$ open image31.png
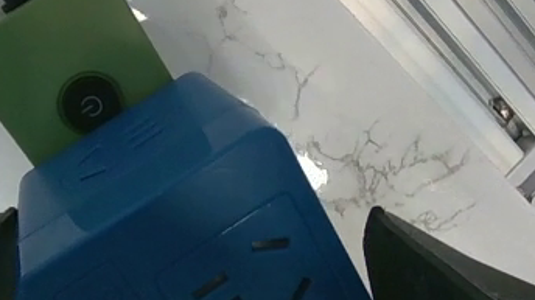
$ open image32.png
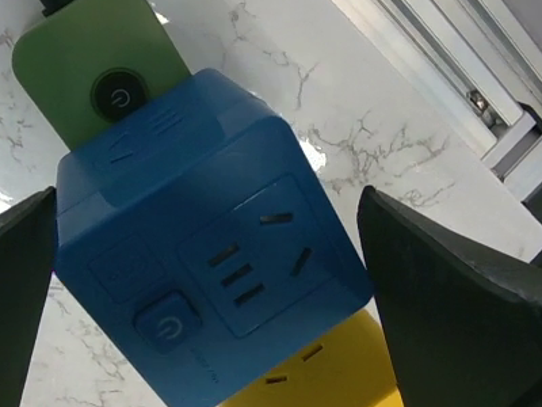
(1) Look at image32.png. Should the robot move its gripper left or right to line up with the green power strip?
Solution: left
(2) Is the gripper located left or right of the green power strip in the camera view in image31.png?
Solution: right
